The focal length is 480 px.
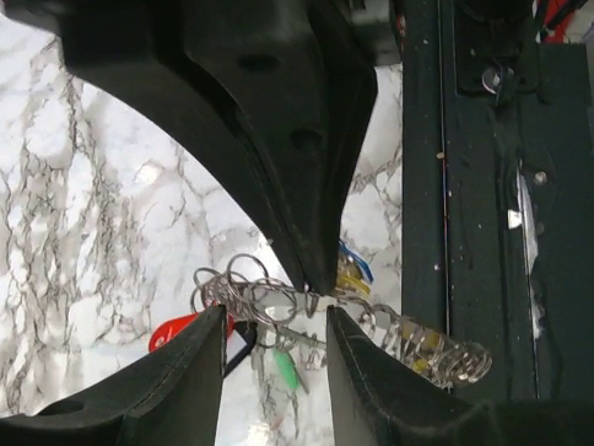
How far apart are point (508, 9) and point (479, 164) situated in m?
0.144

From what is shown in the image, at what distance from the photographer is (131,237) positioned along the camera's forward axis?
0.418 m

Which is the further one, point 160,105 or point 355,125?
point 355,125

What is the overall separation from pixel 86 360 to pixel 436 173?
0.333 m

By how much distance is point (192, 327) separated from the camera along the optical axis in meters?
0.121

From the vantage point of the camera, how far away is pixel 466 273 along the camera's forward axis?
386 mm

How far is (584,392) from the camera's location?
0.342 metres

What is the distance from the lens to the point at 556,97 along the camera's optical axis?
0.431 metres

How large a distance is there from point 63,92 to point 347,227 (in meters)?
0.312

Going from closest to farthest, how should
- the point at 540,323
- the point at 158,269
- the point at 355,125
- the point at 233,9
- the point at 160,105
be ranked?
the point at 233,9, the point at 160,105, the point at 355,125, the point at 540,323, the point at 158,269

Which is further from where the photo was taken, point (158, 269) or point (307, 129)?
point (158, 269)

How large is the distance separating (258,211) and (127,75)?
0.061 m

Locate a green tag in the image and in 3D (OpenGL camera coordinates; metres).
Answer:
(289, 370), at (-0.006, -0.114, -0.367)

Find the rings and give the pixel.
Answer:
[249, 291]

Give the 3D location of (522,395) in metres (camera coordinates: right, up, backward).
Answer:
(0.167, -0.127, -0.347)

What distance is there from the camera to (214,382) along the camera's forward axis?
12.0 centimetres

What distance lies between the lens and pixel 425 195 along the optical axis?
41.5cm

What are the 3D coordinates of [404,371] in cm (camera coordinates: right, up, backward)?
(2.1, -2.9, -9.2)

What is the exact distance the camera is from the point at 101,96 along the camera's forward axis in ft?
1.554
